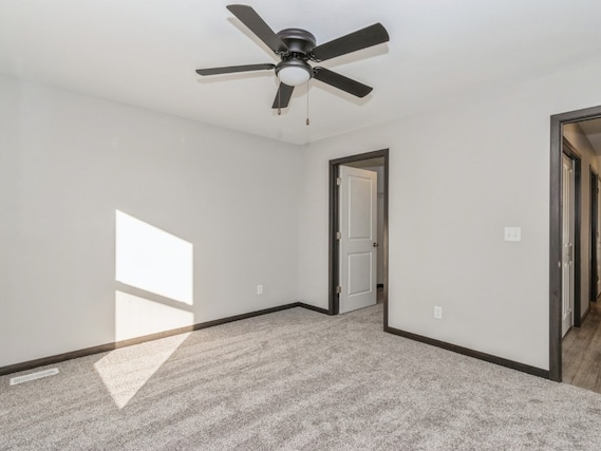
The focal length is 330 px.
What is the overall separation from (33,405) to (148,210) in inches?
71.4

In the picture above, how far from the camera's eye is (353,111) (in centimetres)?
344

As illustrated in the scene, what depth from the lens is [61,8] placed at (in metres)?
1.91

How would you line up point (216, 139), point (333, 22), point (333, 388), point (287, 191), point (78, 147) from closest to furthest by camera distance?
1. point (333, 22)
2. point (333, 388)
3. point (78, 147)
4. point (216, 139)
5. point (287, 191)

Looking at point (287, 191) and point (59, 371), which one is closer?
point (59, 371)

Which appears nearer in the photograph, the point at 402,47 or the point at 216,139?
the point at 402,47

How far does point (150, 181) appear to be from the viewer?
3.49 metres

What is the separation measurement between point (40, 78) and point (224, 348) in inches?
110

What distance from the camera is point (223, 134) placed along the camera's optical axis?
4054 millimetres

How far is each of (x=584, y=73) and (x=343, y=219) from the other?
9.16ft

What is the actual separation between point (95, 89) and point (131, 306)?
6.69ft

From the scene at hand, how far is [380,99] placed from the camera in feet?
10.2

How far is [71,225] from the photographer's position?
3.03 m

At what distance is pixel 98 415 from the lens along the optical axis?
2.14m

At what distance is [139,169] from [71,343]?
1.71 metres

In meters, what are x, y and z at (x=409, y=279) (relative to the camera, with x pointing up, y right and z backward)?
(-0.57, 1.16, -3.51)

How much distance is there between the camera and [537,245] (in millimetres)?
2633

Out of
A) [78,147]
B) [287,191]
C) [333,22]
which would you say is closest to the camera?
[333,22]

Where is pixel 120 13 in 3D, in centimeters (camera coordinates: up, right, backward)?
(120, -101, -192)

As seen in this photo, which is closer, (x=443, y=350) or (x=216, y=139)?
(x=443, y=350)

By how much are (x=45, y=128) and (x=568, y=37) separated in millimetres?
3957

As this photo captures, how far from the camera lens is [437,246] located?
3271 mm

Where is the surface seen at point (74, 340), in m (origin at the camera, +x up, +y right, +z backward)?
(-1.02, -2.00, -3.05)
